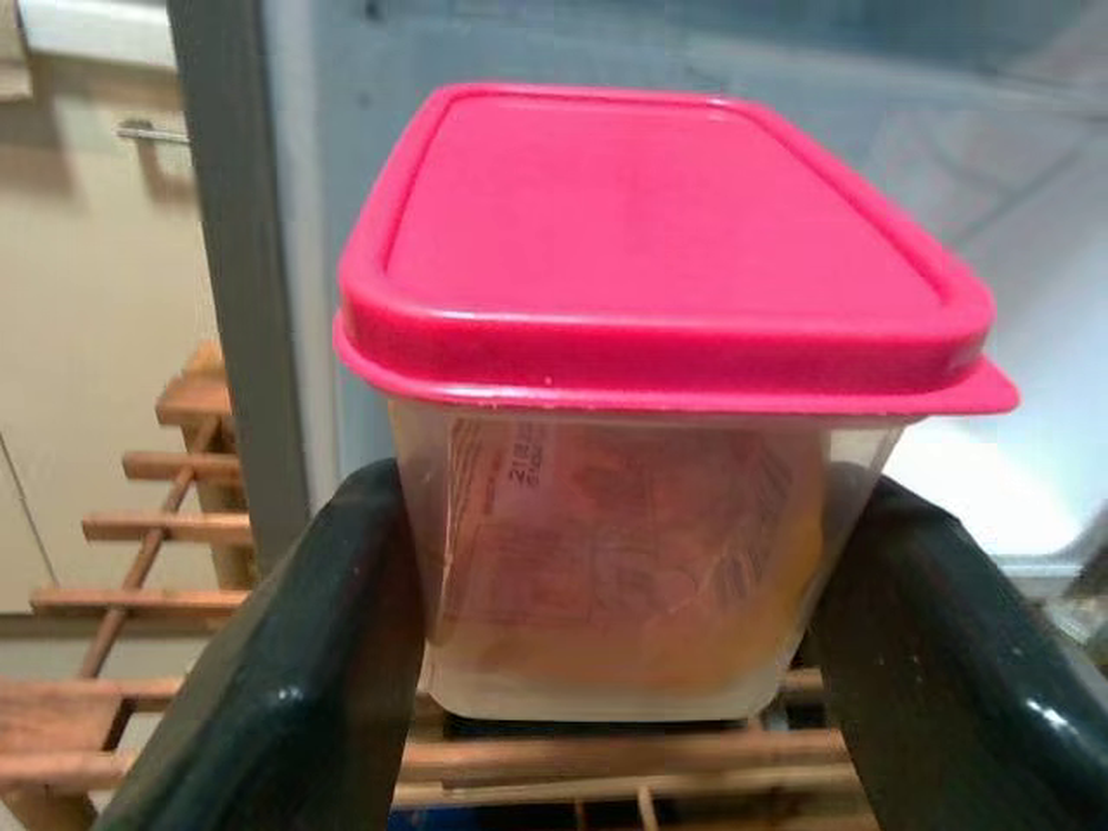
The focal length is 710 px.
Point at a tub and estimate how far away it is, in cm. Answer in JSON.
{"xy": [641, 416], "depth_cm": 6.2}
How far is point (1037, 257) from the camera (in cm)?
36.5
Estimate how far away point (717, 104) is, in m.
0.13
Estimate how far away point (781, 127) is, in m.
0.12
